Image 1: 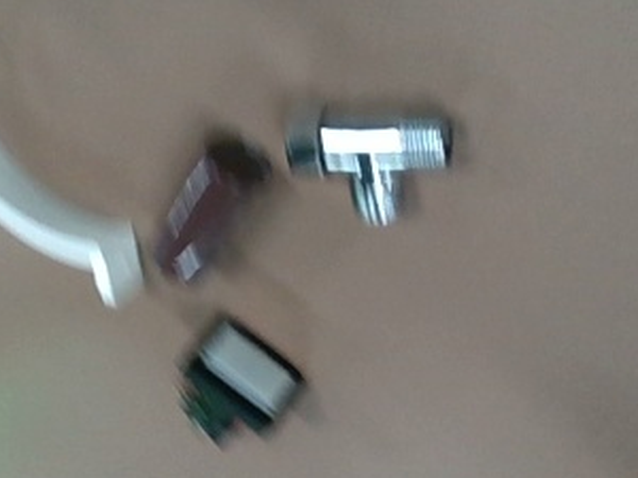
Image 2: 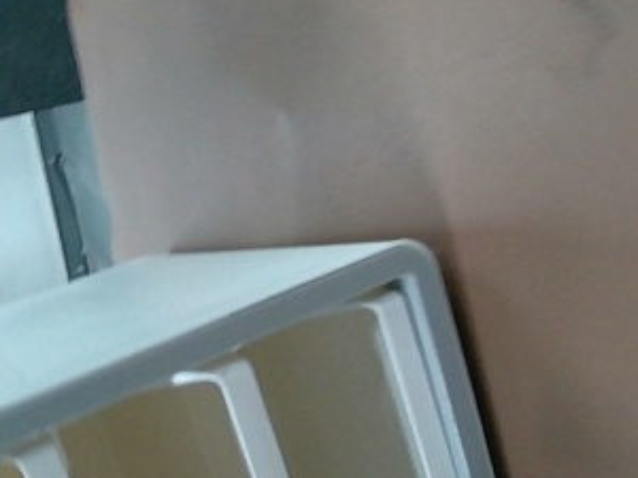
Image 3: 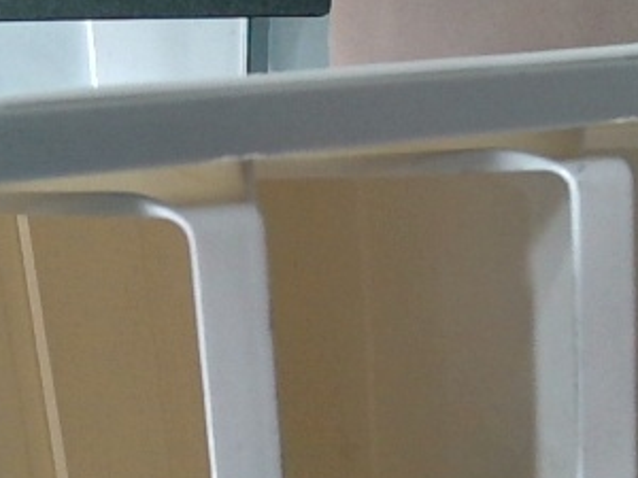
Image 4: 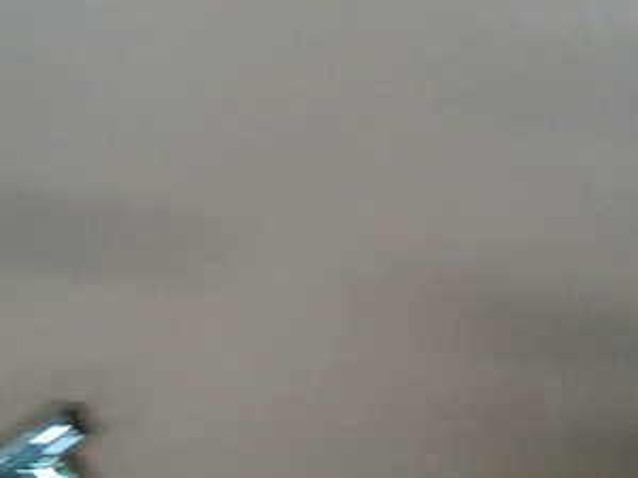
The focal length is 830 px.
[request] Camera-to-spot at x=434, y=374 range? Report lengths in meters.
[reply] 0.372 m
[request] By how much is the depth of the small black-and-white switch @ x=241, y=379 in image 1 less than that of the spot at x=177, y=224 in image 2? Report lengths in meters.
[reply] 0.226 m
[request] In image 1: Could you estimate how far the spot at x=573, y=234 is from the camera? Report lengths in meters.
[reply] 0.297 m
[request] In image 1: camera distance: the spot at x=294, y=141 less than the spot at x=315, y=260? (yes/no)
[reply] yes
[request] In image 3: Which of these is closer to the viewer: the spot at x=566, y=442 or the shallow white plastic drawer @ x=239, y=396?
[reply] the shallow white plastic drawer @ x=239, y=396
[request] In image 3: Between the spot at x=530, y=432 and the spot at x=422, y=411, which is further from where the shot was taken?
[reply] the spot at x=422, y=411
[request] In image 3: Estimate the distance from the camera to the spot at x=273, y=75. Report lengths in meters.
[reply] 0.130 m
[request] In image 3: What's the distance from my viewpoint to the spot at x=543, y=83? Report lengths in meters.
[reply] 0.136 m
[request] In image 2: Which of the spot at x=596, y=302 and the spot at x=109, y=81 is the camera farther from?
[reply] the spot at x=109, y=81
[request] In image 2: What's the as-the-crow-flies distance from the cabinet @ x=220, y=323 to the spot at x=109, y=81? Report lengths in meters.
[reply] 0.409 m
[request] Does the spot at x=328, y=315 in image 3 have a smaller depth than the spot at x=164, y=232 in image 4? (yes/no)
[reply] yes
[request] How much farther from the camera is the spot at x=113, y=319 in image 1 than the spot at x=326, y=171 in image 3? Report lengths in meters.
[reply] 0.259 m
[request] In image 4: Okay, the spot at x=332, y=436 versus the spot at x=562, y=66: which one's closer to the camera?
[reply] the spot at x=562, y=66
